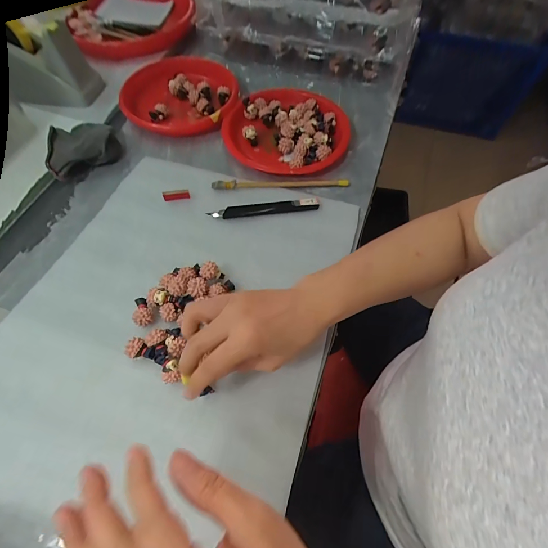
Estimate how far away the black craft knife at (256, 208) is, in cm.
40.2
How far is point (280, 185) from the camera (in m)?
0.419
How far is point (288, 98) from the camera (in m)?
0.453
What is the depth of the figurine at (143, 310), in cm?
33.3
